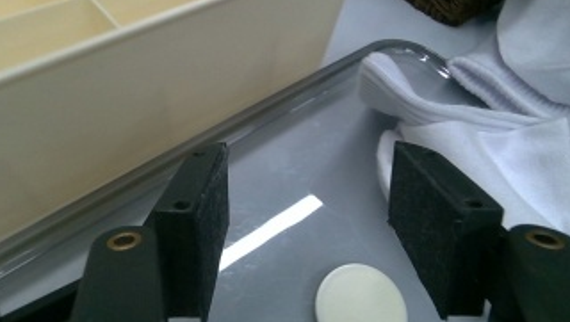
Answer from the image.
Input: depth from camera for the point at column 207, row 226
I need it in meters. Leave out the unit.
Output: 0.080
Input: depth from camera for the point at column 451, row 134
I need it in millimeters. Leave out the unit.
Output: 144
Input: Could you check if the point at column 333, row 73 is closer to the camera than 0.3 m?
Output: Yes.
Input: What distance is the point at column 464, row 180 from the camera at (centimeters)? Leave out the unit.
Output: 8.1
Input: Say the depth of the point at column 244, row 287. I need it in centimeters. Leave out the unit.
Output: 15.0
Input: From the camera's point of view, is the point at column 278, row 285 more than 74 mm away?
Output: Yes.
